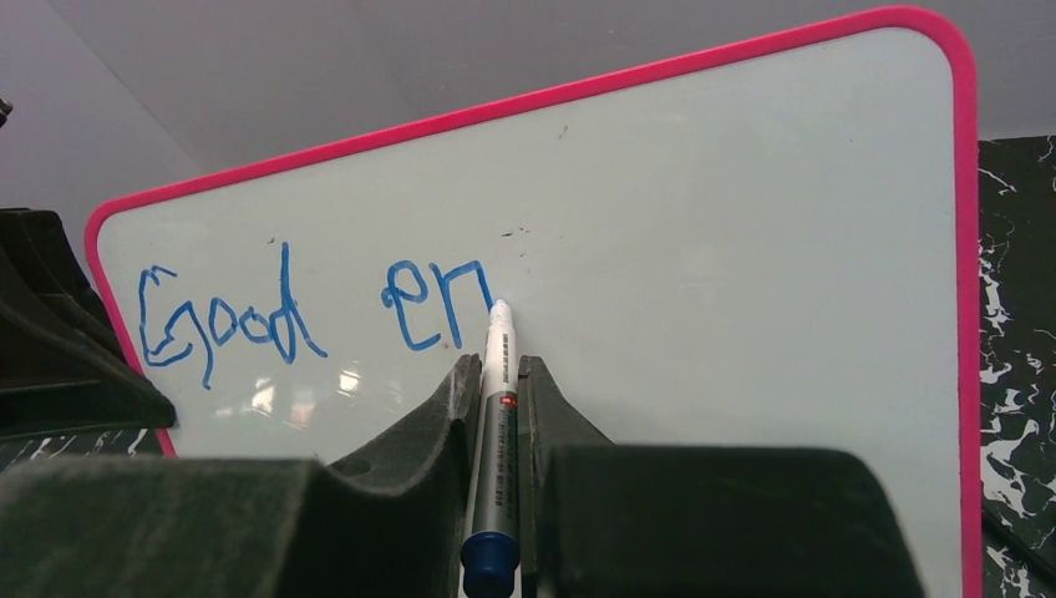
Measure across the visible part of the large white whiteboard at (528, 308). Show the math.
Physical size ≈ 33.9 cm
Endpoints: (112, 315), (956, 302)
Size in the image = √((956 − 112)² + (315 − 302)²) = 844 px
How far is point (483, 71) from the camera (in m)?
0.549
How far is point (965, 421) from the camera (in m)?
0.179
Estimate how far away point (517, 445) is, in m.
0.085
